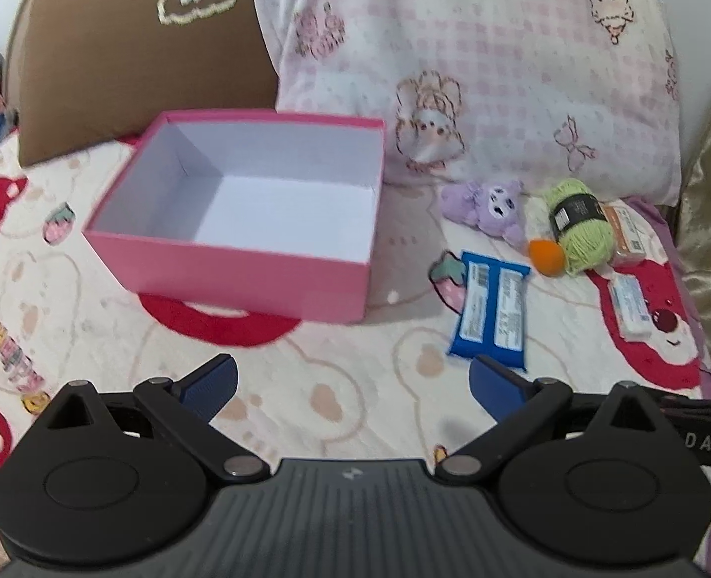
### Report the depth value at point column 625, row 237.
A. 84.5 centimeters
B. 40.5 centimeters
B

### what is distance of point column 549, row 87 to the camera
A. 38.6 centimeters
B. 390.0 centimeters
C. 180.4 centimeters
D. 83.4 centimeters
A

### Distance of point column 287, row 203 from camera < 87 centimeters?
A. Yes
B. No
A

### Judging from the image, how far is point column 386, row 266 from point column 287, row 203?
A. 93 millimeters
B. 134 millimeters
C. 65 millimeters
B

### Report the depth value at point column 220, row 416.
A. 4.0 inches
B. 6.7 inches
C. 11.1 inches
C

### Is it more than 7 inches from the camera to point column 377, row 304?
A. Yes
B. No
A

